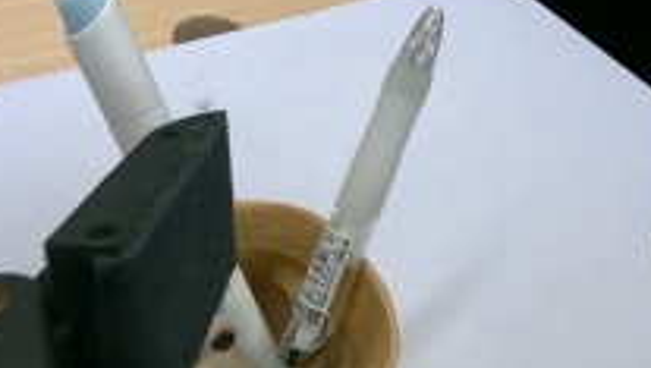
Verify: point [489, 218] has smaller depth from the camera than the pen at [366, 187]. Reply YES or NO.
NO
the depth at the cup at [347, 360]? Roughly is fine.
18 cm
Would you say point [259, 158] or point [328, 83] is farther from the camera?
point [328, 83]
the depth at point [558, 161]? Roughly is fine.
37 cm
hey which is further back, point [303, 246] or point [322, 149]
point [322, 149]
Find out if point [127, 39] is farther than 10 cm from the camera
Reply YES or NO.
YES
